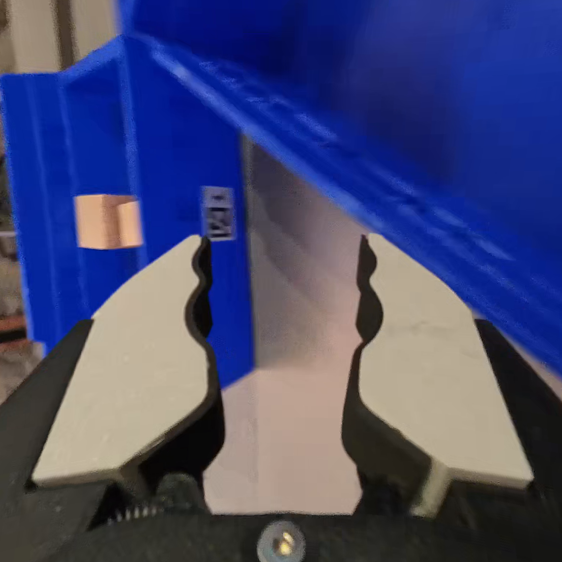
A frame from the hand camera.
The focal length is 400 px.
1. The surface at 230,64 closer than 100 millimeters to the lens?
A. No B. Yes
A
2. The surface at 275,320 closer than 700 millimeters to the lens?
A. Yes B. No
A
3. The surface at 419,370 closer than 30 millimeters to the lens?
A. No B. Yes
A
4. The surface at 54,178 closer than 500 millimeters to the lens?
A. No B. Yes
B
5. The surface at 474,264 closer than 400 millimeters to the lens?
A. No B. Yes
B
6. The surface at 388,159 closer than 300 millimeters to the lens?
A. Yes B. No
A
